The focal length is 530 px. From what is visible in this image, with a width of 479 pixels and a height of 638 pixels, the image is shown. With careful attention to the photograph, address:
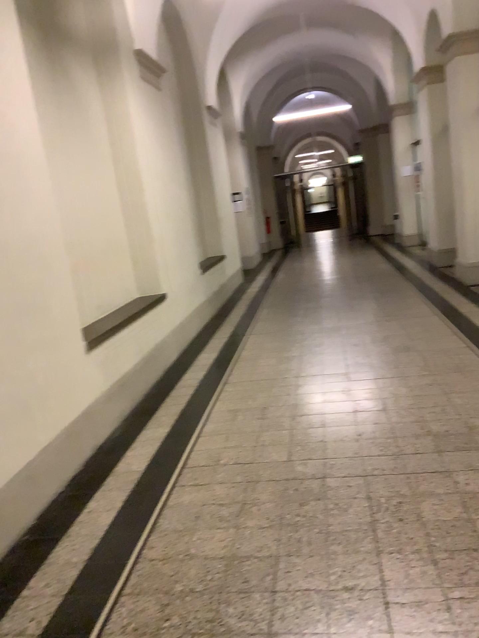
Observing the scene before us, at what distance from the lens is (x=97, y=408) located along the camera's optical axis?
11.5 feet

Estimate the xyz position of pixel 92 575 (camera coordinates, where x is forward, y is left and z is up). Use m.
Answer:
(2.22, 0.61, -1.10)

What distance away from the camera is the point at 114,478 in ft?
9.96

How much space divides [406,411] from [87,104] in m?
3.47

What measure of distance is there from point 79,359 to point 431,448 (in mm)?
2136

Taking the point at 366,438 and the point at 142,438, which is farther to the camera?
the point at 142,438

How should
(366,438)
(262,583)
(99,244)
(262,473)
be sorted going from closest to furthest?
(262,583) → (262,473) → (366,438) → (99,244)

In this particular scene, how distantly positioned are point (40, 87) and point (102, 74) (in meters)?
1.83

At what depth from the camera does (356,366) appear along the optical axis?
4.35m

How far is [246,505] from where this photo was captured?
8.43 ft

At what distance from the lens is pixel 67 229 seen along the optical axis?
146 inches

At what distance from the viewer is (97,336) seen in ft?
12.0

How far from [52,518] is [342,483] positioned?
58.1 inches

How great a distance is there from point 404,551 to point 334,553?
0.90ft

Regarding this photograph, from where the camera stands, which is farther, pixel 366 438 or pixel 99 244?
pixel 99 244

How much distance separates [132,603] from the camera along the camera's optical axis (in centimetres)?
203

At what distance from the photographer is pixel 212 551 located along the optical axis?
7.45 feet

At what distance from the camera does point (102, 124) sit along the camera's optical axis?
4.71 metres

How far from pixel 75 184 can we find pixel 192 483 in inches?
96.1

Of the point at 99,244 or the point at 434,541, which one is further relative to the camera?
the point at 99,244

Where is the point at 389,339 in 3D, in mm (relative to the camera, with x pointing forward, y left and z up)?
(4949, -1406, -252)

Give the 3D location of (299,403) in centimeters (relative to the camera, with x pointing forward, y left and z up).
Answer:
(376, -43, -65)

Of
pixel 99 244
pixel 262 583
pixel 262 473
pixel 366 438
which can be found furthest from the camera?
pixel 99 244
